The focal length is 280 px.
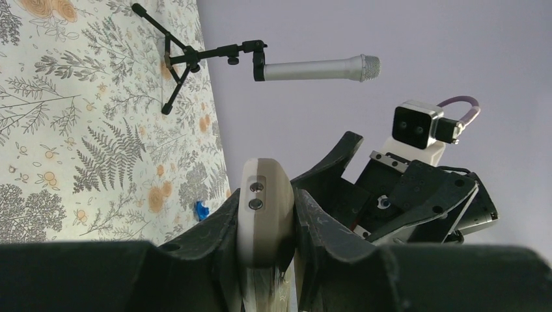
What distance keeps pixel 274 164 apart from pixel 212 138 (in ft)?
2.254

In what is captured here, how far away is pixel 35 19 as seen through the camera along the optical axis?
1.016 ft

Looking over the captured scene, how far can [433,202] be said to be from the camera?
230mm

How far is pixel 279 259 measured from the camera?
0.336 feet

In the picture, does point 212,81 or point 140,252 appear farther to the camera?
point 212,81

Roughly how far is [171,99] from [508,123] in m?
0.852

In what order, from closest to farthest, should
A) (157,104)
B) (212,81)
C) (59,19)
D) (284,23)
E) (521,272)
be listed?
(521,272) → (59,19) → (157,104) → (284,23) → (212,81)

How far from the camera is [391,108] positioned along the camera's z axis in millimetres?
782

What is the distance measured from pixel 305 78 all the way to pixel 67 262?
0.534 meters

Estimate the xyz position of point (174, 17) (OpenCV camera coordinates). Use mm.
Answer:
(-235, -323, 636)

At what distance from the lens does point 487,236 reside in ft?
2.685

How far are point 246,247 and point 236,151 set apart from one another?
0.781m

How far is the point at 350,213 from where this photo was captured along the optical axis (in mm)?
291

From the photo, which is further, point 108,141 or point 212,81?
point 212,81

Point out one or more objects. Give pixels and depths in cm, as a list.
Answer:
- remote [263,212]: 10.2 cm

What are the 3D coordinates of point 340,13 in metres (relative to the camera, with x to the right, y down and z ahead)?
(0.170, -0.394, 0.751)

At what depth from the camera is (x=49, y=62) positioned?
321 millimetres

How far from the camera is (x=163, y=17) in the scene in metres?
0.584
